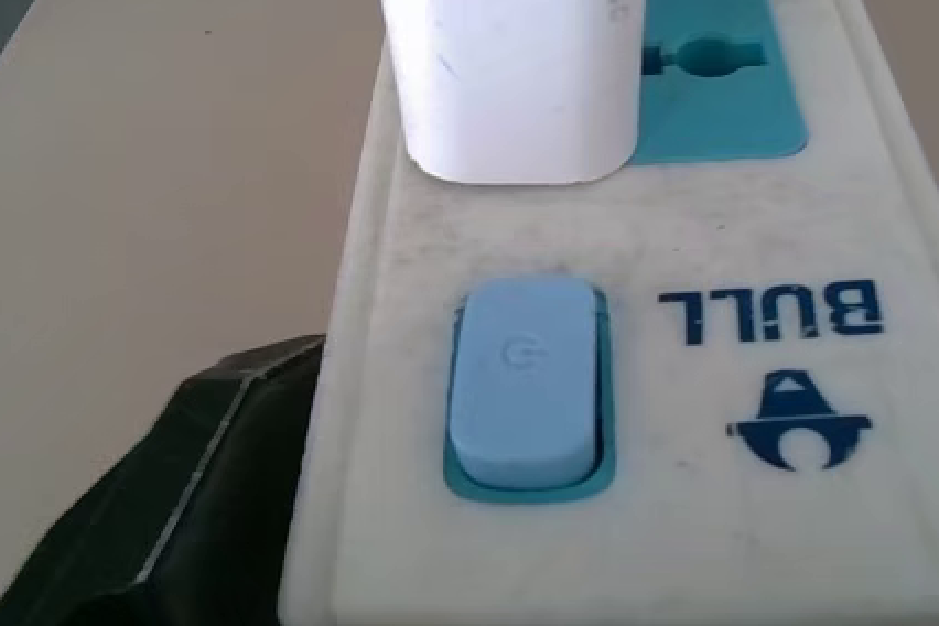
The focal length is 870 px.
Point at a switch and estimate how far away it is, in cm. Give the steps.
Location: (521, 430)
Endpoints: (452, 383), (598, 383)
Size in the image = 598 − 452 = 146 px
Actual size ≈ 1.2 cm
Depth = focal length × actual size / size in the image = 870 × 1.2 / 146 = 7.2 cm
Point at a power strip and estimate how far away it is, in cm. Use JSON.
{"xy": [829, 525], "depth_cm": 6.4}
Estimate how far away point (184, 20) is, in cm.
18.4
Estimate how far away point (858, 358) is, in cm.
7.2
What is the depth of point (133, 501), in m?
0.06
